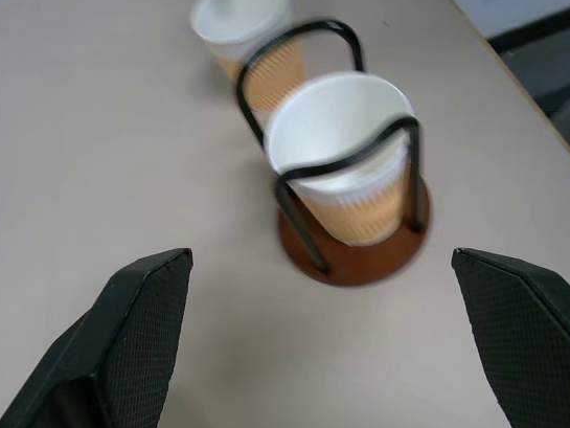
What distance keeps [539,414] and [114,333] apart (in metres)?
0.072

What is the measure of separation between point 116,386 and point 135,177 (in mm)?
318

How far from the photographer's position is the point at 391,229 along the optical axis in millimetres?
261

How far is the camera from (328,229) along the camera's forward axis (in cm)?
25.7

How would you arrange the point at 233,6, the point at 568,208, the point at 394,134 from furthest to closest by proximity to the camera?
1. the point at 233,6
2. the point at 568,208
3. the point at 394,134

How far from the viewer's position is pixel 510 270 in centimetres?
8.0

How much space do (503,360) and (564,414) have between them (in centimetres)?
1.7

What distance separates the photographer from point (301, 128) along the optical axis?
0.234m

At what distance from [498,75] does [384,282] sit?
17.9 centimetres

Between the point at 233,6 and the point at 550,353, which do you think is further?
the point at 233,6

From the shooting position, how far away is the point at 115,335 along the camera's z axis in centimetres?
6.2

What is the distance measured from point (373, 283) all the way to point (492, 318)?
0.176 metres

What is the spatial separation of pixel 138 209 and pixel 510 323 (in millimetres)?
309

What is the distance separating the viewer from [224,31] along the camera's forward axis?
1.020 feet

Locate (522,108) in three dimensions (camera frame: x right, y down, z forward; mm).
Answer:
(165, -74, 290)

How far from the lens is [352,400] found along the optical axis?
23.4cm

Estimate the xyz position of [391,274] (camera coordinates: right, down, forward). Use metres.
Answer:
(0.067, 0.038, 0.260)

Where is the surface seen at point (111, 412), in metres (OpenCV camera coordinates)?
(-0.026, 0.030, 0.060)

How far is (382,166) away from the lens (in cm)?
19.2

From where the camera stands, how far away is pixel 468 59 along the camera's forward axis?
12.64 inches

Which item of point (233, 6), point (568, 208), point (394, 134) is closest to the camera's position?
point (394, 134)

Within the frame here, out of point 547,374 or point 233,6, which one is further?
point 233,6

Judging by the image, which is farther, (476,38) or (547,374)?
(476,38)
